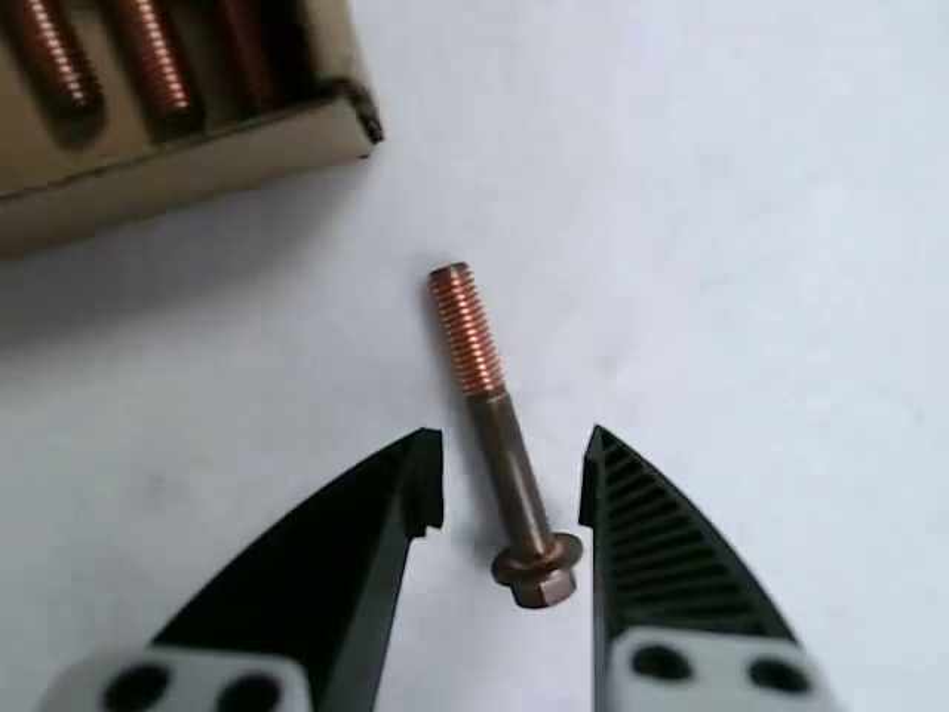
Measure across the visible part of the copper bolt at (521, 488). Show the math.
Real span ≈ 7.4 cm
Edges: (474, 277), (548, 607)
Span in pixels = sqrt((548 - 474)^2 + (607 - 277)^2) = 338 px
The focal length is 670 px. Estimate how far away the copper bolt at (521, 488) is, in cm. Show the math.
Distance = focal length * real span / span in pixels = 670 * 7.4 / 338 = 14.7 cm
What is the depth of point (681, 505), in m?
0.11
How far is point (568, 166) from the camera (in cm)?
14.7
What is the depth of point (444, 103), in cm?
14.3
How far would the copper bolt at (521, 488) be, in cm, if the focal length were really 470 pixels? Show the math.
Distance = focal length * real span / span in pixels = 470 * 7.4 / 338 = 10.3 cm
